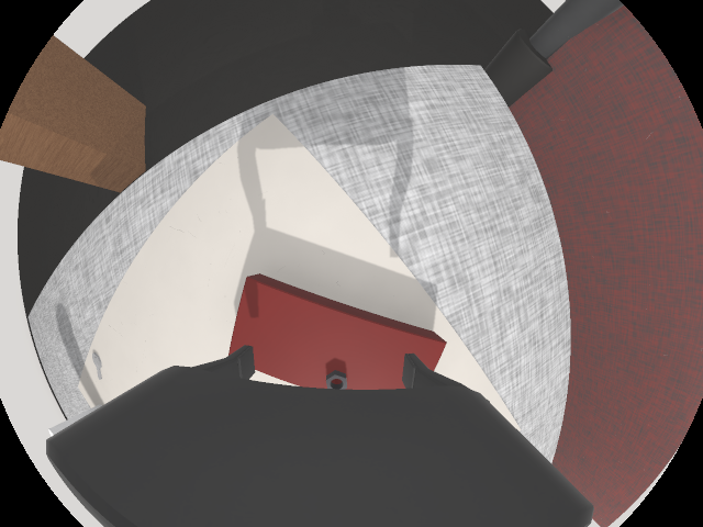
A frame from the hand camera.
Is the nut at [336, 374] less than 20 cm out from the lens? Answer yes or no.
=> yes
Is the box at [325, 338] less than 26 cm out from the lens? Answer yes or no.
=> yes
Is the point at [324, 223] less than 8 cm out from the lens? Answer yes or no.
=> no
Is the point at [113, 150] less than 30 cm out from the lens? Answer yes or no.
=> no
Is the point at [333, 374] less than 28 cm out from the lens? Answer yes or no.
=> yes
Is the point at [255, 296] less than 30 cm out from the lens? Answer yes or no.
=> yes
